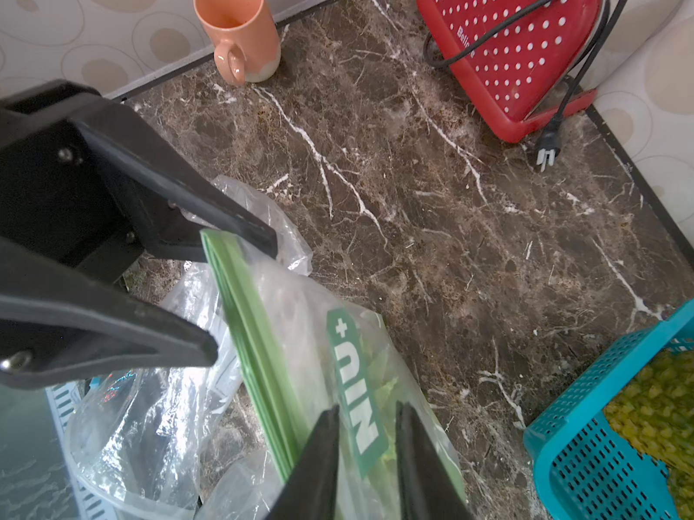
<question>Looking through the gripper camera, what's the vertical distance between the gripper's aim line and the turquoise perforated plastic basket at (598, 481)?</question>
<answer>29.7 cm down.</answer>
<question>How big is the gap between the gripper tips and the green zip strip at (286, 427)?</question>
<answer>approx 2.6 cm</answer>
<question>Which direction, left or right, aligns the end effector with the turquoise perforated plastic basket?</question>
<answer>That's right.</answer>
<question>How much further along its pointing direction must the tool tip go to reach the level of the turquoise perforated plastic basket?</question>
<answer>It's 14.4 cm.</answer>
